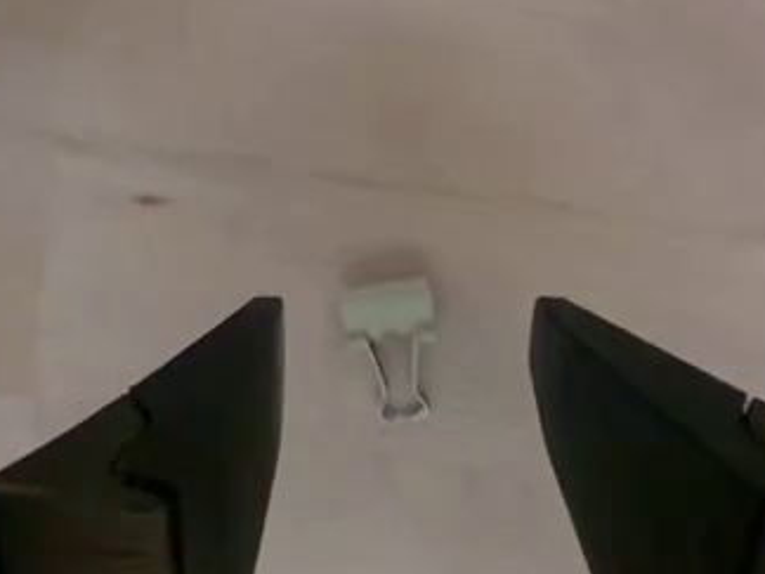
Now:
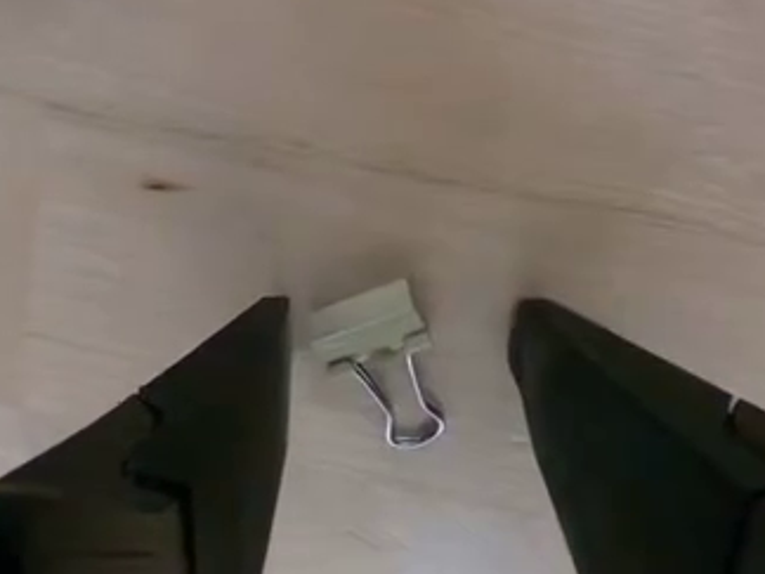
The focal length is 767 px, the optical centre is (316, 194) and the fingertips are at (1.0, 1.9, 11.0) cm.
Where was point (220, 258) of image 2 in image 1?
[207, 259]
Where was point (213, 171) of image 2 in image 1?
[196, 187]
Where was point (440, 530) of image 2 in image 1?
[433, 493]
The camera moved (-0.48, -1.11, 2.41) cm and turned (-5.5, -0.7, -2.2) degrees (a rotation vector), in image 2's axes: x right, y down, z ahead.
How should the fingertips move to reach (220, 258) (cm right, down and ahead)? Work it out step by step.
In image 1: (207, 259)
Lens distortion: small
Corrected for the turn = (207, 259) rotated by (5.5, 0.7, 2.2) degrees = (216, 181)
Shift in y = 181 - 258 = -77 px
Pixels from centre = 181 - 194 = -13 px
Depth = (focal length * move down - pixels from centre * move ahead) / shift = (767 * (-1.11) - (-13) * 2.41) / (-77) = (-851.37 - (-31.33)) / (-77) = -820.04 / (-77) = 10.6 cm
Right of the camera = (x - centre x) * depth / focal length = (220 - 316) * 10.6 / 767 = -1.3 cm
Down from the camera = (y - centre y) * depth / focal length = (258 - 194) * 10.6 / 767 = 0.9 cm
From the fingertips = (right, down, depth) - fingertips = (-1.3, 0.9, 10.6) - (1.0, 1.9, 11.0) = (-2.3, -1.0, -0.4) cm
Between the fingers? maybe
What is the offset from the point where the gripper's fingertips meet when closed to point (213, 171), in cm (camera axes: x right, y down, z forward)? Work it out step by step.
In image 1: (196, 187)
Lens distortion: small
Corrected for the turn = (196, 187) rotated by (5.5, 0.7, 2.2) degrees = (207, 109)
Shift in y = 109 - 171 = -62 px
Pixels from centre = 109 - 194 = -85 px
Depth = (focal length * move down - pixels from centre * move ahead) / shift = (767 * (-1.11) - (-85) * 2.41) / (-62) = (-851.37 - (-204.85)) / (-62) = -646.52 / (-62) = 10.4 cm
Right of the camera = (x - centre x) * depth / focal length = (213 - 316) * 10.4 / 767 = -1.4 cm
Down from the camera = (y - centre y) * depth / focal length = (171 - 194) * 10.4 / 767 = -0.3 cm
From the fingertips = (right, down, depth) - fingertips = (-1.4, -0.3, 10.4) - (1.0, 1.9, 11.0) = (-2.4, -2.2, -0.6) cm
Between the fingers? no
